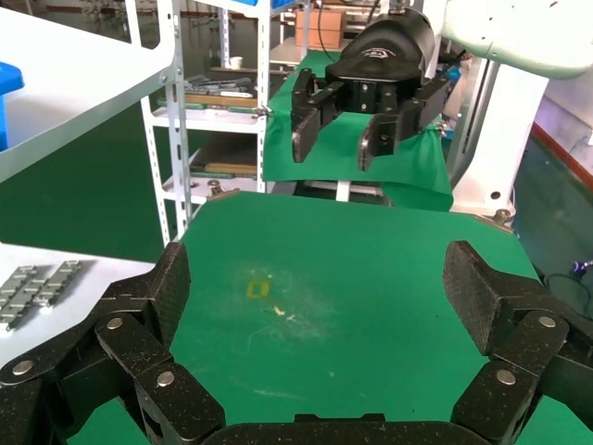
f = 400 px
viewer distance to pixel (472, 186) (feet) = 6.7
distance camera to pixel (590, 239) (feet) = 8.5
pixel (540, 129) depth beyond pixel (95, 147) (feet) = 3.9
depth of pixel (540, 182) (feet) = 10.8
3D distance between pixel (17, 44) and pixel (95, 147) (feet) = 8.7
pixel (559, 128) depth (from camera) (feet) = 12.6
